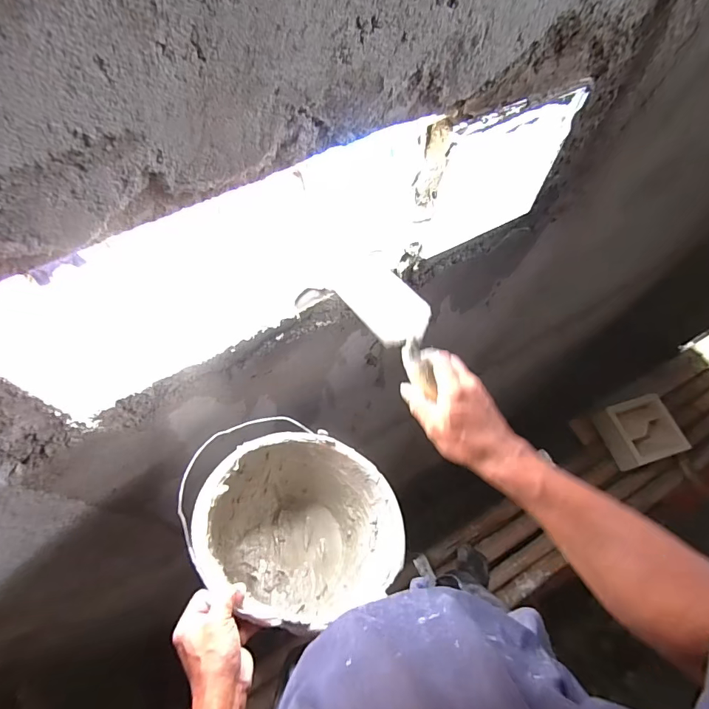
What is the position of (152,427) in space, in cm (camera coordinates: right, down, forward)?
(-26.3, 9.6, 54.4)

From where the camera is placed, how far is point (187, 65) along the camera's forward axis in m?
0.24

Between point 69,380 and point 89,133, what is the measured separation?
0.940 feet

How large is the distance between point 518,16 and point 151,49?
278 mm

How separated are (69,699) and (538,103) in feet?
5.04

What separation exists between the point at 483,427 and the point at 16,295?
44.4 centimetres

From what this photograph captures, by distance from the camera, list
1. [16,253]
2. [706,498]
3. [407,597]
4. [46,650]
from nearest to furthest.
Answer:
[16,253] → [407,597] → [46,650] → [706,498]

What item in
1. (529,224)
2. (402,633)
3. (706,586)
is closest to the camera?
(706,586)

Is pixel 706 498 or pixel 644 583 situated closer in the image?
pixel 644 583

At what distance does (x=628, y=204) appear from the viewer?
78.2 cm

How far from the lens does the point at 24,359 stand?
0.39 metres

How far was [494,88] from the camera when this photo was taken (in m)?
0.38

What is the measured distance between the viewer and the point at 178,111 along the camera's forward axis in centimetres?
26.1

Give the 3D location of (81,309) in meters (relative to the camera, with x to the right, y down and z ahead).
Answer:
(-0.273, -0.045, 0.417)

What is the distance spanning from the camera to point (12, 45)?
201 mm

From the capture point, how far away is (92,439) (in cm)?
50.1

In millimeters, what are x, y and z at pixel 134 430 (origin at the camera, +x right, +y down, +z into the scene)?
(-277, 95, 526)

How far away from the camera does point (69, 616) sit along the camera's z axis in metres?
1.07

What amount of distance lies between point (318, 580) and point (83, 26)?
0.72m

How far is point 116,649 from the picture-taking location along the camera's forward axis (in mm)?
1102

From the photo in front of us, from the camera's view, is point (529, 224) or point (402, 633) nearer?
point (402, 633)

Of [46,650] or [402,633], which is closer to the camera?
[402,633]

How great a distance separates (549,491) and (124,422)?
1.575 feet
